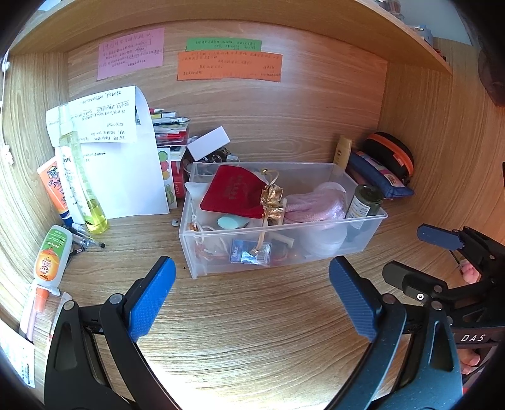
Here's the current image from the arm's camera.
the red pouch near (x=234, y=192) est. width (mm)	61
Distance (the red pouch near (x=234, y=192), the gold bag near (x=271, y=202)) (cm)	5
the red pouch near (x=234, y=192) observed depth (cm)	21
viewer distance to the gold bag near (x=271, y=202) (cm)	22
